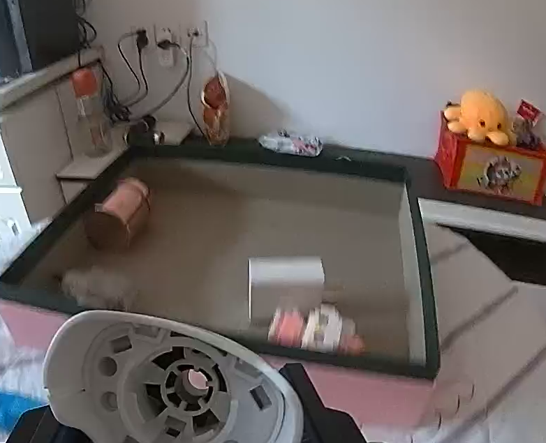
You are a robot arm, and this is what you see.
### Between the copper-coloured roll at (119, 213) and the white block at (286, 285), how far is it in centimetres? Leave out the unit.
15.5

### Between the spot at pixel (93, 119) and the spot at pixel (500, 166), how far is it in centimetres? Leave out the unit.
115.1

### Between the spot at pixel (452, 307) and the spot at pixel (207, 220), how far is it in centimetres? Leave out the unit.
23.1

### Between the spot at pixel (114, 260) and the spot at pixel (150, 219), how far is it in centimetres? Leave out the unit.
6.6

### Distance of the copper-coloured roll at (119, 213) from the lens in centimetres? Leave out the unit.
33.8

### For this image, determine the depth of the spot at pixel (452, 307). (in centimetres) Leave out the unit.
31.5

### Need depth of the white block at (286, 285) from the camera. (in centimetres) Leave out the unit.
27.6

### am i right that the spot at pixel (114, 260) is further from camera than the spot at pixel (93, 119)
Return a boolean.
False

